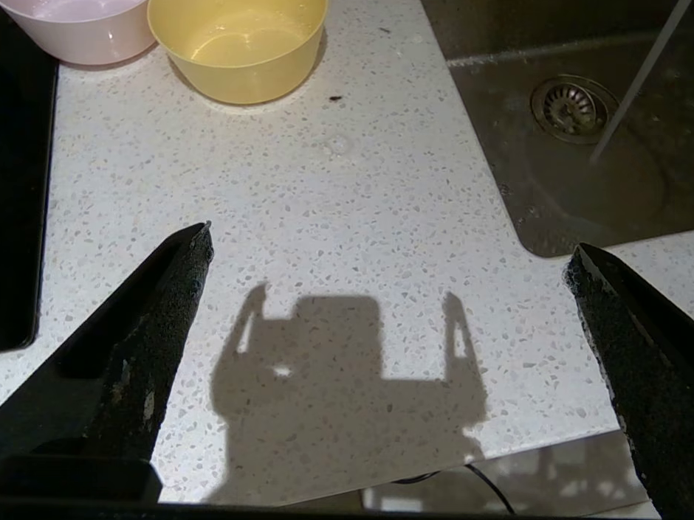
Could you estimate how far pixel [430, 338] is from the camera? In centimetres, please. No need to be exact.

27

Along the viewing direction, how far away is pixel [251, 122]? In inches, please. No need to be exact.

14

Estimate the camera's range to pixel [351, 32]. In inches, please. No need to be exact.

15

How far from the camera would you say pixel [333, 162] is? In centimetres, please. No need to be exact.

33

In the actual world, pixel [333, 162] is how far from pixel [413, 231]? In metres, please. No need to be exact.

0.08

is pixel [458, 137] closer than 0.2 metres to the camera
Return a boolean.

false

